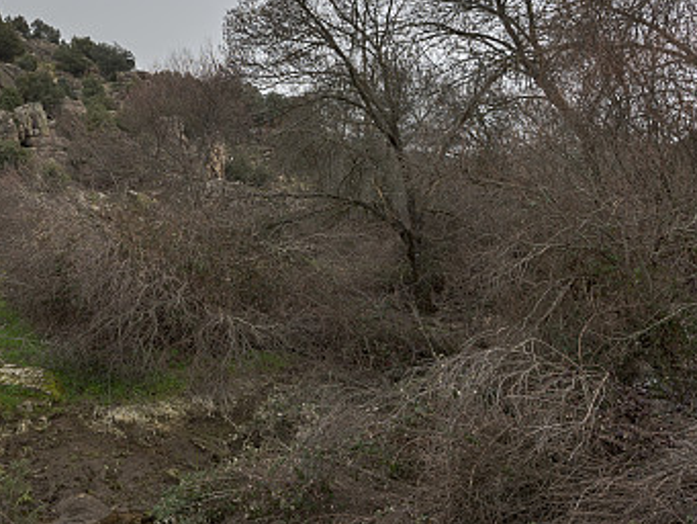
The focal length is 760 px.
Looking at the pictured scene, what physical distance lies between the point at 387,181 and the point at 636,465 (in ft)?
26.6

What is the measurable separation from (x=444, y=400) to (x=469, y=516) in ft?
2.63

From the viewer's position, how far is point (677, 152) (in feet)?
20.7

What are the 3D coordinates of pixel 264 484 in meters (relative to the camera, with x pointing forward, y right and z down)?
(6.99, -0.79, 1.97)

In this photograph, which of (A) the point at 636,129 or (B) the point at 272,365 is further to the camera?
(B) the point at 272,365

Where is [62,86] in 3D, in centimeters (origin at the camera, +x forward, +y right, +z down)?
(3174, -1271, -781)

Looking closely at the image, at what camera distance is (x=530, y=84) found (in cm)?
931

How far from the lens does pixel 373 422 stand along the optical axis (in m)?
6.60

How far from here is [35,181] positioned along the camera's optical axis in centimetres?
1288

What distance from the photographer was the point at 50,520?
716 cm

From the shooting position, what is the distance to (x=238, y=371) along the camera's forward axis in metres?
10.9

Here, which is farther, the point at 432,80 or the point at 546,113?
the point at 432,80

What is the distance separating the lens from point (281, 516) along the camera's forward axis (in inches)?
271

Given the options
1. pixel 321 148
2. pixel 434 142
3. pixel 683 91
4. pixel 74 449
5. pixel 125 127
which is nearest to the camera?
pixel 683 91

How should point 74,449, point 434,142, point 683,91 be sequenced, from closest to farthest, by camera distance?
point 683,91, point 74,449, point 434,142

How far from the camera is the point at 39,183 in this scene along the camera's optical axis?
1290 cm

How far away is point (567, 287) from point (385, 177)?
255 inches

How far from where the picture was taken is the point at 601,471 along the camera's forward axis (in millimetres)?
5096

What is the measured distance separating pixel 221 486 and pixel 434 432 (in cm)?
270

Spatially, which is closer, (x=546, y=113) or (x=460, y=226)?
(x=546, y=113)

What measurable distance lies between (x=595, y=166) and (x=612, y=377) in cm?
168

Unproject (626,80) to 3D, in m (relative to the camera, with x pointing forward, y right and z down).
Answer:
(6.58, 2.11, -1.46)

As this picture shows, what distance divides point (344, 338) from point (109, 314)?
3618 mm
